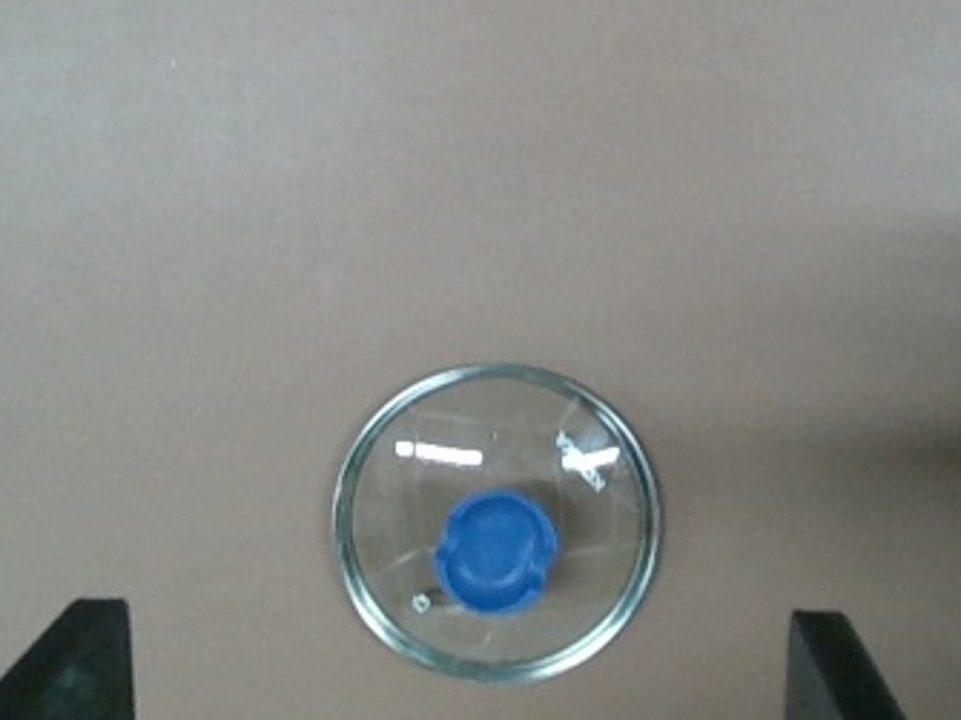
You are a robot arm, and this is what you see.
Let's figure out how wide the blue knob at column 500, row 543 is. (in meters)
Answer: 0.052 meters wide.
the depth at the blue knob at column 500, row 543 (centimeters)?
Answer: The camera is 53.1 centimeters from the blue knob at column 500, row 543.
